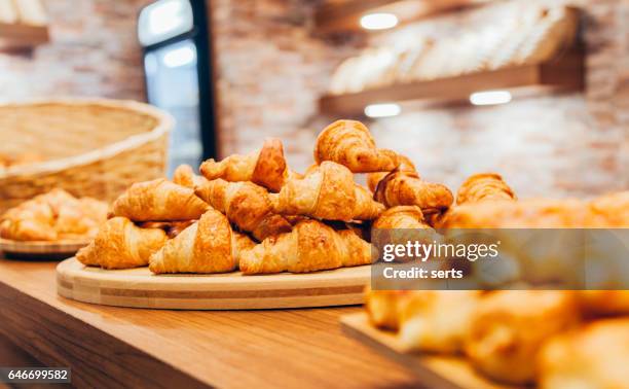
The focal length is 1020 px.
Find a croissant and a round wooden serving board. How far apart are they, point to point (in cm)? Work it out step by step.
Croissant: pixel (306, 250), depth ≈ 106.6 cm
Round wooden serving board: pixel (211, 289), depth ≈ 106.8 cm
Difference in the image plane ≈ 10.9 cm
Depth difference = 106.8 - 106.6 = 0.2 cm
Distance = √(difference in the image plane² + depth difference²) = √(10.9² + 0.2²) = 10.9 cm
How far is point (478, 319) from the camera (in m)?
0.697
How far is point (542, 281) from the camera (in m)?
0.721
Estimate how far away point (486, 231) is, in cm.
73.6
